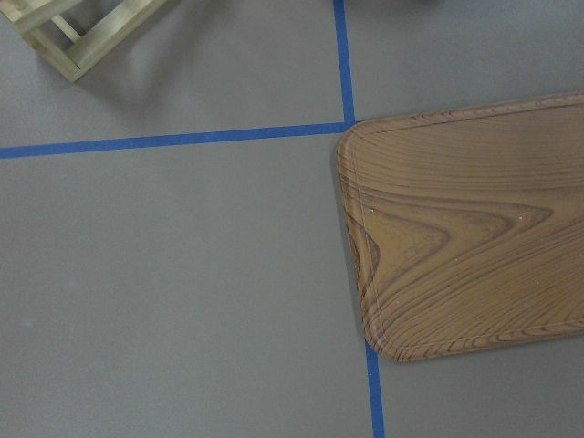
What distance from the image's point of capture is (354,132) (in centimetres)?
38.5

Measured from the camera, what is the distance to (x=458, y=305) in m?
0.37

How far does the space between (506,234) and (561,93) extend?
14.6 cm

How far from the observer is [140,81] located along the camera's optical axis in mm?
400

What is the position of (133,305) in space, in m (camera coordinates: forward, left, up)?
(0.382, 0.143, -0.075)

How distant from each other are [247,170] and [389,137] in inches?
5.21

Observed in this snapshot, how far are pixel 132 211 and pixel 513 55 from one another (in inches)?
15.23

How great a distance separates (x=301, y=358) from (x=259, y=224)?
126 millimetres

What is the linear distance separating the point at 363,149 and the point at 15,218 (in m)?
0.32

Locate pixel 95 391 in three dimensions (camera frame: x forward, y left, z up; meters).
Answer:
(0.376, 0.175, -0.150)

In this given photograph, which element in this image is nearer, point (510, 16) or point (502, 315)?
point (502, 315)

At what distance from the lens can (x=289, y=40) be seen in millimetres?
404

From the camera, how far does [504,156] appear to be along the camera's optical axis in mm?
384

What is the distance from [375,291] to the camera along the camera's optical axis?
37.3 centimetres

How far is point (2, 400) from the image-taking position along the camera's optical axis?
1.229 feet

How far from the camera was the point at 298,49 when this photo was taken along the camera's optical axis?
1.324 ft

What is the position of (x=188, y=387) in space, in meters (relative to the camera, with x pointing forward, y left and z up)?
(0.376, 0.092, -0.147)

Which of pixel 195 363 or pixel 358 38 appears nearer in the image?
pixel 195 363

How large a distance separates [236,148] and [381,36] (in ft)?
0.58

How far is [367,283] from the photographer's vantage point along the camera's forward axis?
374 mm

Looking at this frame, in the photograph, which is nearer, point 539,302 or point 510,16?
point 539,302
